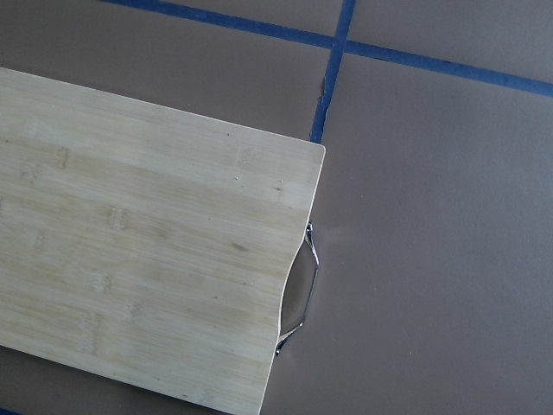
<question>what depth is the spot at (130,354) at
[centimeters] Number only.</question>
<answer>35.6</answer>
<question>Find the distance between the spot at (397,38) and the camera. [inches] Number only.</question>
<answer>13.3</answer>
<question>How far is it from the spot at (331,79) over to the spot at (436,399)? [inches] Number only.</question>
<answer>11.5</answer>
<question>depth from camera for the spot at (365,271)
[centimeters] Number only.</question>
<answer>34.8</answer>
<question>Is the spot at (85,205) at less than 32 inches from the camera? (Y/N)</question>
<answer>Y</answer>
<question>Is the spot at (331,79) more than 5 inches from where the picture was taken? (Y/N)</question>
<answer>Y</answer>
